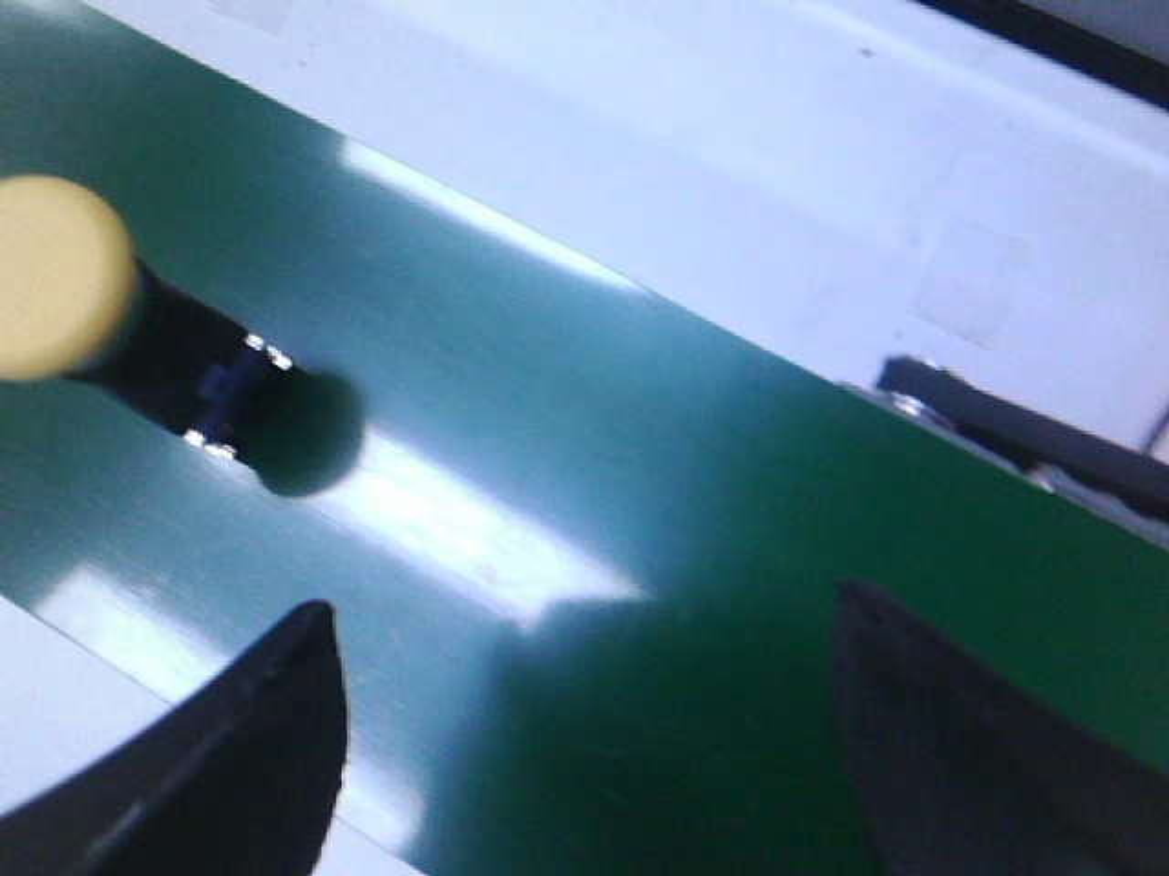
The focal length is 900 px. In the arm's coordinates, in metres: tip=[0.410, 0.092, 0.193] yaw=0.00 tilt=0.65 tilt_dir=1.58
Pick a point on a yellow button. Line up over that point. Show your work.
Yellow button: at (66, 250)
Going straight down, the gripper lands at: (603, 676)
Error right in the image ≈ -0.087 m
Error up in the image ≈ 0.069 m
Image right, in the arm's axes = (cos(yaw), sin(yaw)) = (cos(0.00), sin(0.00)) = (1.000, 0.000)
Image up, in the arm's axes = (-sin(yaw), cos(yaw)) = (0.000, 1.000)
Move = error right × image right + error up × image up = -0.087 × (1.000, 0.000) + 0.069 × (0.000, 1.000) = (-0.087, 0.069) m
Goal = tip + move = (0.410, 0.092) + (-0.087, 0.069) = (0.323, 0.161) m
Distance to move = √((-0.087)² + 0.069²) = 0.111 m
Lined up before the move (within 0.02 m)? 0.111 ≥ 0.02, so no
